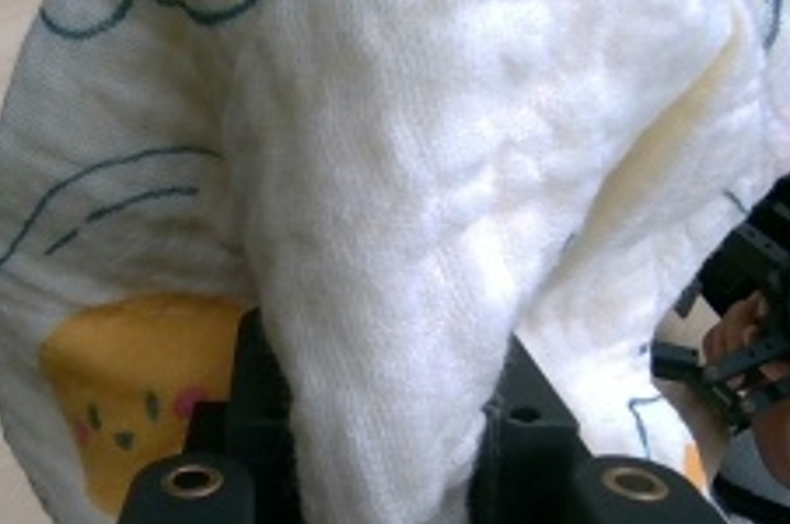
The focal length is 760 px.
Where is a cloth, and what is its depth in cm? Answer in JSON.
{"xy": [410, 120], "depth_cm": 6.8}
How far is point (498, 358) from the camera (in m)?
0.076
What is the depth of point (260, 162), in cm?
7.5
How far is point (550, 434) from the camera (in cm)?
7.6
